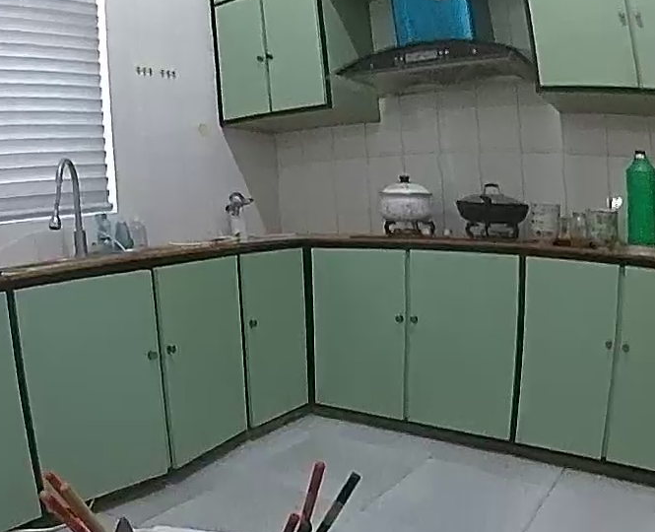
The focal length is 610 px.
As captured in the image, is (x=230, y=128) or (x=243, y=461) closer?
(x=243, y=461)

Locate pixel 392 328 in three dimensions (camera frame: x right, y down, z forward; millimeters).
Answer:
(257, 240, 2380)

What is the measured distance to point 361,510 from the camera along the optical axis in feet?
5.61

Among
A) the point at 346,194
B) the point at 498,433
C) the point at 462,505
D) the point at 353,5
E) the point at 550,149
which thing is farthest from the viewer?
the point at 346,194

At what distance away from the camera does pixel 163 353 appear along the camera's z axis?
74.07 inches

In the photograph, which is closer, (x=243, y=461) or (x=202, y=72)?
(x=243, y=461)

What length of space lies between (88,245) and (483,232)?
1.55 metres

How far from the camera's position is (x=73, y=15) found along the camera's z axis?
220.7 centimetres

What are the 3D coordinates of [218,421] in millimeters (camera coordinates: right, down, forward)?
(-391, 555, 2095)

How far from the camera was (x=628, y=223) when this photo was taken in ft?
6.15

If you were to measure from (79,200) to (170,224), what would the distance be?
0.59 meters

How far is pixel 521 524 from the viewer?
1.60 m

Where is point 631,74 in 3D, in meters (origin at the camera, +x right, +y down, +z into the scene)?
(1.057, -0.714, 1.836)

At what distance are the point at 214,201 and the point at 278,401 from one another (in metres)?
1.02

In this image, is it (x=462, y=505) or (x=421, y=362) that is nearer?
(x=462, y=505)

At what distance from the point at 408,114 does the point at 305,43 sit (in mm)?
579

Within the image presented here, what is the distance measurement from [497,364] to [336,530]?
0.90 m

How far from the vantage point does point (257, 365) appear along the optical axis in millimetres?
2306

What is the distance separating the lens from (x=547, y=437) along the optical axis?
203.7 cm

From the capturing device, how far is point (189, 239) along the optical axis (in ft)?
8.89

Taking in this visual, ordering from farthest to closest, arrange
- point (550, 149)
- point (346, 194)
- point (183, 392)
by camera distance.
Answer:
1. point (346, 194)
2. point (550, 149)
3. point (183, 392)

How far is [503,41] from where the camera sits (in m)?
2.49

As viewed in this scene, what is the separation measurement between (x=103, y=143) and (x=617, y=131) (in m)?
2.09
